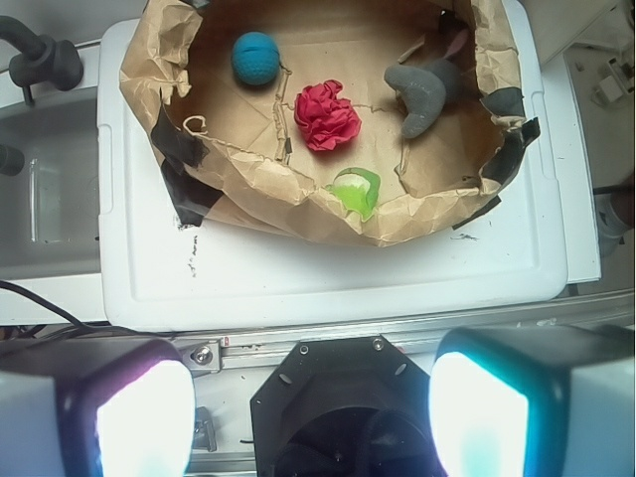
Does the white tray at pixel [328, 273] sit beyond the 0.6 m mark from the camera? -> no
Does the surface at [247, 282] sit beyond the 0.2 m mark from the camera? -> yes
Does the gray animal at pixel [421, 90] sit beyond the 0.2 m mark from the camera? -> yes
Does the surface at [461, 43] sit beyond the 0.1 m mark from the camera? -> yes
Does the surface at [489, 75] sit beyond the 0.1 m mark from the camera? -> yes
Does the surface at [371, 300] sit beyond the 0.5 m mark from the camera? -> no
